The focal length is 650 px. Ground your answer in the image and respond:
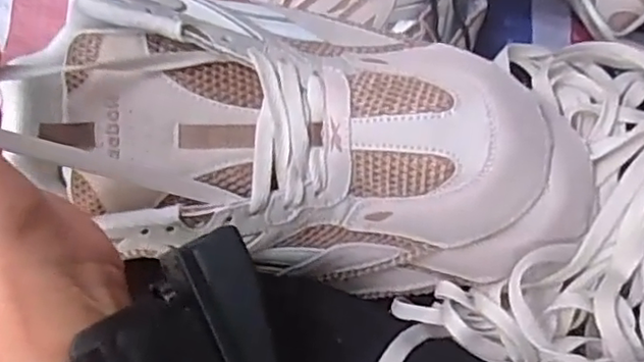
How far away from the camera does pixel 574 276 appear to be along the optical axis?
1.032 feet

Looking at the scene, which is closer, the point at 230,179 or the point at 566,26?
the point at 230,179

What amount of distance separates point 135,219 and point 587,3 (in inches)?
22.91

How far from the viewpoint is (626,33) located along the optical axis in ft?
2.182

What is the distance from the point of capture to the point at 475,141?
0.272m

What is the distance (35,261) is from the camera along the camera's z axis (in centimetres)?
18.2

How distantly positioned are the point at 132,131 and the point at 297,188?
76mm

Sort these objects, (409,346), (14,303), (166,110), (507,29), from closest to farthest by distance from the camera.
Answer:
(14,303) → (166,110) → (409,346) → (507,29)

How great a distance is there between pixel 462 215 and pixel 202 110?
0.400 ft

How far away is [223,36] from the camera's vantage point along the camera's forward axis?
0.930 ft

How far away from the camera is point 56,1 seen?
79.7 centimetres

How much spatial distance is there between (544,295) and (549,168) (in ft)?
0.209

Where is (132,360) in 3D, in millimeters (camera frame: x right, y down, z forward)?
(-53, 50, 181)

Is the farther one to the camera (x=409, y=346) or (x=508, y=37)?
(x=508, y=37)

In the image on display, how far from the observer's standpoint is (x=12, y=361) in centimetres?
17.4

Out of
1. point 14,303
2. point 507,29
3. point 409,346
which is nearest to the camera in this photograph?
point 14,303

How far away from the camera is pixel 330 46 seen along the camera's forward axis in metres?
0.312

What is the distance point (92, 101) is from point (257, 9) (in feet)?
0.322

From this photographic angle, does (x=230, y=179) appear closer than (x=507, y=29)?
Yes

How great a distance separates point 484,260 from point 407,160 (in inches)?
2.84

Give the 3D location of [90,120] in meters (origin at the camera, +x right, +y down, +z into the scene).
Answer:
(-0.102, -0.026, 0.274)

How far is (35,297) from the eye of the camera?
0.179 meters

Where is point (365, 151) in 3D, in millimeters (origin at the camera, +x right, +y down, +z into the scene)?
(18, -13, 283)
